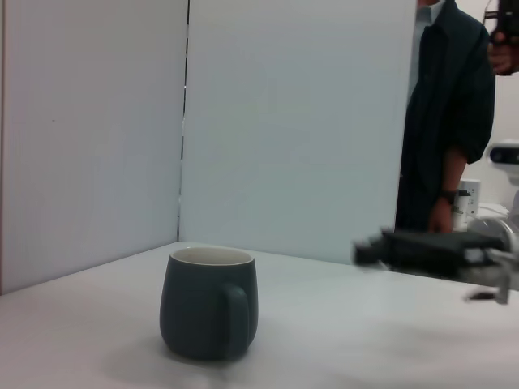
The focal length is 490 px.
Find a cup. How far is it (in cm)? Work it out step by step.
Location: (209, 292)
Endpoints: (160, 304), (257, 304)
Span in the image = 257 - 160 = 97 px
Actual span ≈ 9.2 cm
Depth = focal length · actual span / span in the image = 490 · 9.2 / 97 = 46.5 cm
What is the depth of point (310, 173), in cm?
86.0
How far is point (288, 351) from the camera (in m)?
0.476
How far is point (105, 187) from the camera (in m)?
0.733
